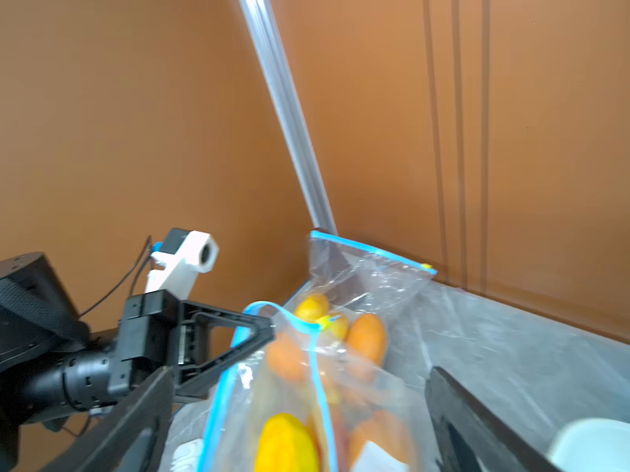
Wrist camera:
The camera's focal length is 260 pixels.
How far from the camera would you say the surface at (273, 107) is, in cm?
Approximately 65 cm.
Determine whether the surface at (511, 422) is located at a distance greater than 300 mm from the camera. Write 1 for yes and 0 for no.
1
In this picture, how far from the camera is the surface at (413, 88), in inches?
Looks like 18 in.
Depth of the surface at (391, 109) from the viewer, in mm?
About 507 mm.
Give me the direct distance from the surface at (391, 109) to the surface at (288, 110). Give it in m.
Straight line: 0.27 m.
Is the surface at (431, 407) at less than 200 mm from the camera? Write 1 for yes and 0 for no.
1
